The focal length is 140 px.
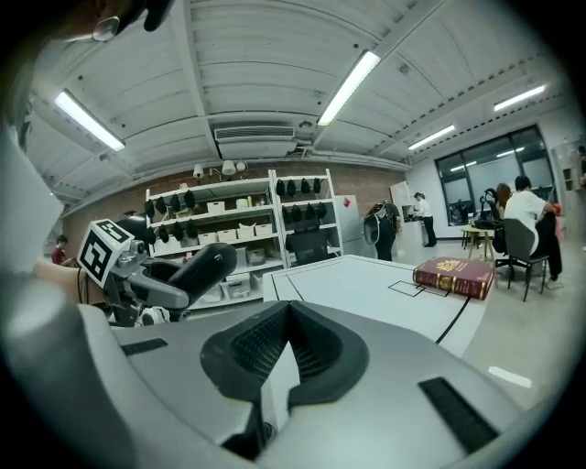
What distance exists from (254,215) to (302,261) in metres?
1.274

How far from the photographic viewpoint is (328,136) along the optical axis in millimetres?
2551

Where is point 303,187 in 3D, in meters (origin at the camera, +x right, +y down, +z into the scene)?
(0.182, -0.718, 2.105)

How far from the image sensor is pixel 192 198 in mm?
1659

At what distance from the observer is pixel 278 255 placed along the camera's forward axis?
2413 millimetres

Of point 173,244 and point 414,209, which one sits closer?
point 173,244

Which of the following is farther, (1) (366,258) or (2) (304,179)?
(2) (304,179)

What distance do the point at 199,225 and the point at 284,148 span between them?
2.120 m

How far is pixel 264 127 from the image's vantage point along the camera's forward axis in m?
1.842

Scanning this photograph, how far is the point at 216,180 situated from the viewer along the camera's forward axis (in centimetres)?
209.3

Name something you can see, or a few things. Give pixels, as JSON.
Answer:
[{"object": "seated person", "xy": [524, 205]}]

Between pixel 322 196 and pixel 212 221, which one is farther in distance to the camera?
pixel 322 196

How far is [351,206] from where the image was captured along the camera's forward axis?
7.857 feet

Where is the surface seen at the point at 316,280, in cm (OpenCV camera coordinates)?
(10.4, 20.4, 56.3)

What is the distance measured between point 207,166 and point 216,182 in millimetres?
602

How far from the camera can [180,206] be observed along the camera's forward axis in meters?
1.687

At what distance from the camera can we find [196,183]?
229.2 cm

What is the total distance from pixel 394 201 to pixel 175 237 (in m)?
5.098
